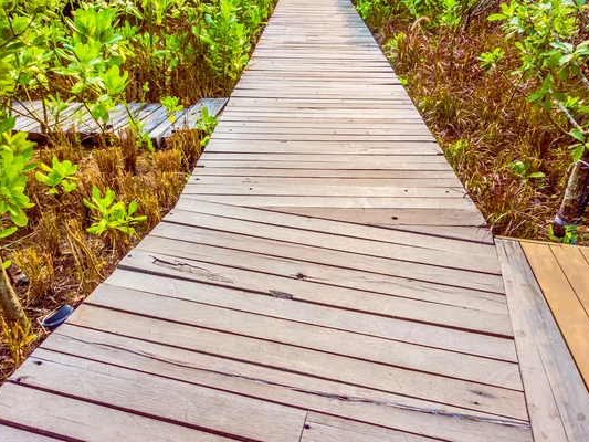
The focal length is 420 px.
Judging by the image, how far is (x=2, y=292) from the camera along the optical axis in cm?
171

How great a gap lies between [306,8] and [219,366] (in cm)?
814

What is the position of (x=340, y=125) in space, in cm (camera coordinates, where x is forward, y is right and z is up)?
(338, 37, 76)

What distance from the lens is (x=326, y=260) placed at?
6.34 ft

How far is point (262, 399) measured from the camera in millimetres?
1324

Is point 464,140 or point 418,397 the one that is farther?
point 464,140

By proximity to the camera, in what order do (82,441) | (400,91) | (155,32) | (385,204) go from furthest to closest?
1. (155,32)
2. (400,91)
3. (385,204)
4. (82,441)

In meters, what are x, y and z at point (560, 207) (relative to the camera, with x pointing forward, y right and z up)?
(2.48, 1.56, 0.08)

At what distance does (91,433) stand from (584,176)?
8.43 ft

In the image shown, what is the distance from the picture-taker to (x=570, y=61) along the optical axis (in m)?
2.07

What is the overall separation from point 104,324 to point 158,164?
1.65m

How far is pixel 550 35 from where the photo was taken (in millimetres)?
2372

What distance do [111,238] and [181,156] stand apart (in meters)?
1.00

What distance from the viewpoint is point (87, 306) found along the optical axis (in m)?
1.67

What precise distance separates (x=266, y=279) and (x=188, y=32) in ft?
12.7

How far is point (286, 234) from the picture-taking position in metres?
2.11

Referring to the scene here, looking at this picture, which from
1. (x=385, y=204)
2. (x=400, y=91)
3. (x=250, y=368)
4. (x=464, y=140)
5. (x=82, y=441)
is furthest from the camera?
(x=400, y=91)

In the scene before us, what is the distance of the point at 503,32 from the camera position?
17.5 feet

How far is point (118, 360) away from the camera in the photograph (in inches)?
57.1

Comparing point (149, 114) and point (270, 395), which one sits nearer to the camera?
point (270, 395)

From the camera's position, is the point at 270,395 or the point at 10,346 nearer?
the point at 270,395

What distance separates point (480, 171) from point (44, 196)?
2974 millimetres

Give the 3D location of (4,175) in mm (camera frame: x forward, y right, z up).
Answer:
(1430, -969, 153)
